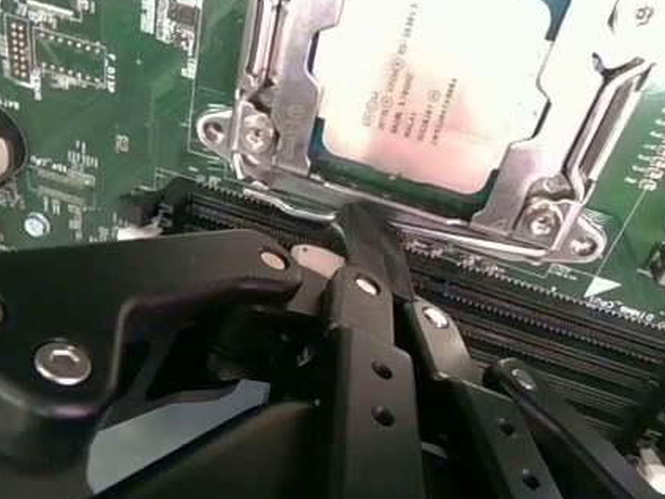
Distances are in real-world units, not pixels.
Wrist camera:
So how far is point <45, 441> from point <3, 267>?
Roughly 2.5 cm
So how far is point <48, 376> from point <101, 146>?
Roughly 11.5 cm
So how far is point <120, 362> from point <202, 341>?
Roughly 3.1 cm
By what amount is point <202, 341> deeper than point <120, 362>?
Roughly 3.1 cm
Which one is more in the foreground, point <3, 267> or point <101, 146>?
Point <3, 267>
please estimate depth for point <48, 376>
Roughly 6.8 cm
